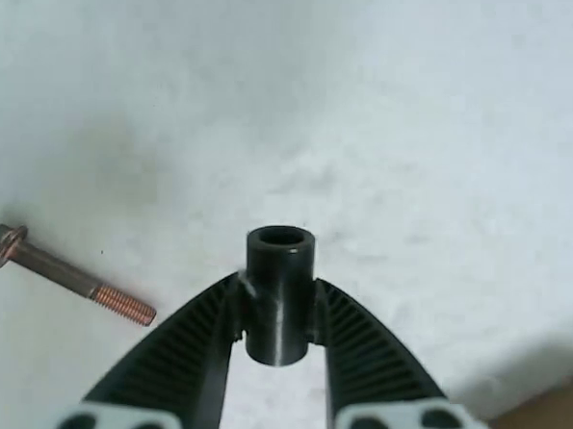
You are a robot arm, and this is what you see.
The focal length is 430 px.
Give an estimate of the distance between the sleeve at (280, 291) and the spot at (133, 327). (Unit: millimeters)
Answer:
111 millimeters
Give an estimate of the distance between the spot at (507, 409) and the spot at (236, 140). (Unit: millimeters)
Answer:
181 millimeters
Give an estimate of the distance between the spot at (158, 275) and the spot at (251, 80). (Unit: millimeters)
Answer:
93 millimeters
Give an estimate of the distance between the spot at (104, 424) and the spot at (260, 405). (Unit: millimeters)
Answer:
151 millimeters
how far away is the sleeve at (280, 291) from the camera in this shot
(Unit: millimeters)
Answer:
117 millimeters
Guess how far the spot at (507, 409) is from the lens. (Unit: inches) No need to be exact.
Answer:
8 inches
